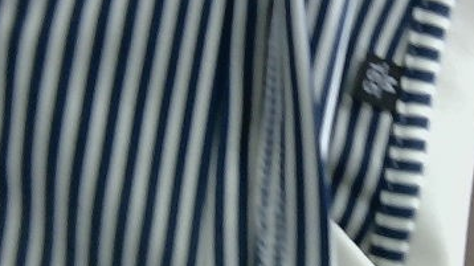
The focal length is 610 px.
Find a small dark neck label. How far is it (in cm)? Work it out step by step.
Position in the image: (375, 85)
Edges: (371, 104), (386, 59)
Size in pixels = √((386 − 371)² + (104 − 59)²) = 47 px
Physical size ≈ 1.4 cm
Distance from the camera = focal length × physical size / size in pixels = 610 × 1.4 / 47 = 18.2 cm
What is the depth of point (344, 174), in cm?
17.7
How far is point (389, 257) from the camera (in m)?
0.180
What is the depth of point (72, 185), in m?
0.155
